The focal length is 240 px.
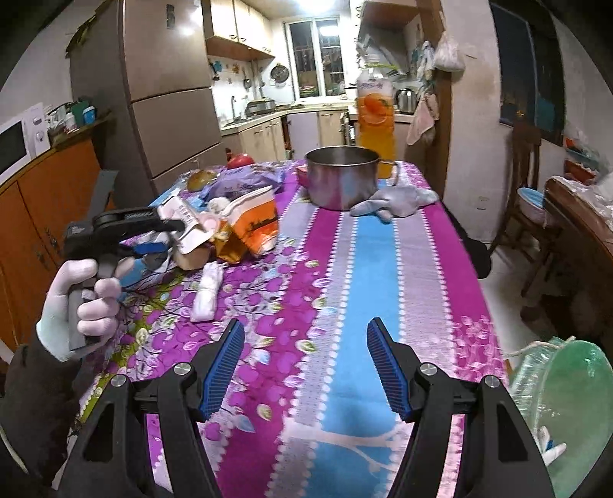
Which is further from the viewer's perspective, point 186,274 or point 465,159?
point 465,159

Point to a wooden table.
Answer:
(579,222)

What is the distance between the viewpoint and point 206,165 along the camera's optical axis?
1052 millimetres

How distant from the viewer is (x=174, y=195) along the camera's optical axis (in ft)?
1.06

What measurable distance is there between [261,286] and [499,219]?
1.74 meters

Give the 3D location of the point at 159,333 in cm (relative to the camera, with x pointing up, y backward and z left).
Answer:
(-8.6, -22.9, 17.5)

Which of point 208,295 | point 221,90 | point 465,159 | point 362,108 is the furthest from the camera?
point 221,90

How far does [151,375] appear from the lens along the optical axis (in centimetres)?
18.6

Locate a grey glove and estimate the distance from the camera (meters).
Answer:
(394, 199), 0.355 meters

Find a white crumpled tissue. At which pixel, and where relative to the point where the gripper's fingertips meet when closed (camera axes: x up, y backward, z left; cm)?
(207, 291), offset (0.2, -12.1, 11.5)

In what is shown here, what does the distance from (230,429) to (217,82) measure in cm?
275.7

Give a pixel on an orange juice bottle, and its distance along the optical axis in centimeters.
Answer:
(374, 115), 40.4 centimeters

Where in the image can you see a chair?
(528,184)

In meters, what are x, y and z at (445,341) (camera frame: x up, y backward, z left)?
(-0.081, -0.196, -0.139)

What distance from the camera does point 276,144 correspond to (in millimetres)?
2185

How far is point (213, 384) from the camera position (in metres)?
0.07

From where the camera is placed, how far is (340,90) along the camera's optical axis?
2662 mm

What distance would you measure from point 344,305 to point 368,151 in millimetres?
316

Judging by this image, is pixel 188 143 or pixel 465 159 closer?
pixel 188 143

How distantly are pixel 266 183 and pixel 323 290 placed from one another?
29.3 cm

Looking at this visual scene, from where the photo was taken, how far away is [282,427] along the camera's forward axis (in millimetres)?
151

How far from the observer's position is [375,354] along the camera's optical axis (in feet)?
0.34

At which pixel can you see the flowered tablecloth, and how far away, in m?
(345,276), 0.276 m
